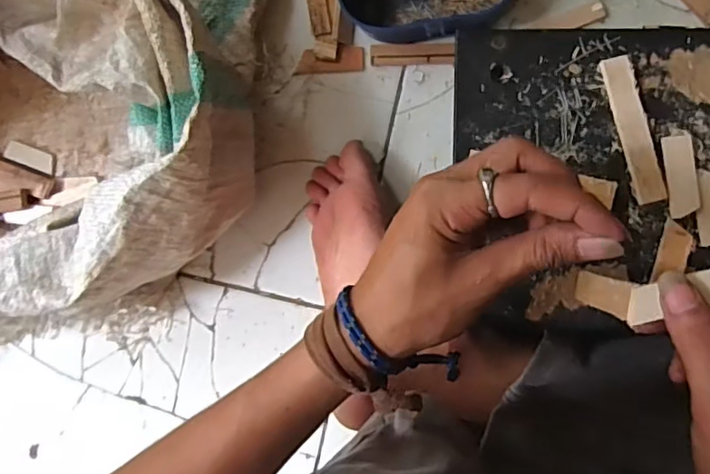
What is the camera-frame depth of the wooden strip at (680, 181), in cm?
36.9
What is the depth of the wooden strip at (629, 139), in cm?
37.2
